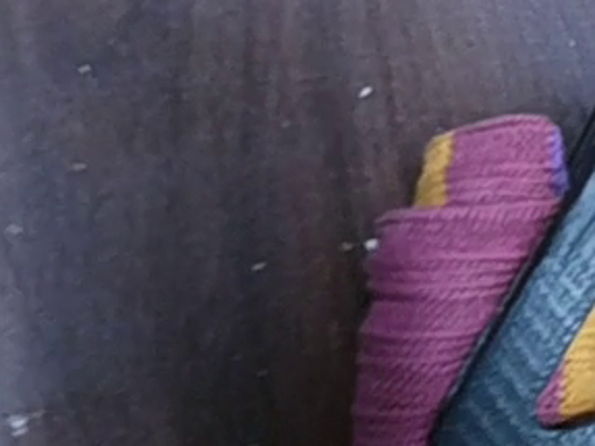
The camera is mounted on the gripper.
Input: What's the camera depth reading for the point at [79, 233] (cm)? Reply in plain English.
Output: Roughly 10.3 cm.
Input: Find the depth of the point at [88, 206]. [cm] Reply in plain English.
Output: The camera is 10.4 cm from the point at [88, 206].
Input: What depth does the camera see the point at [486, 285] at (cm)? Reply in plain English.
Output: Roughly 9.2 cm.
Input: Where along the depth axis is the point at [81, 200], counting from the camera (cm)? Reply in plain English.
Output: Close to 10.4 cm.
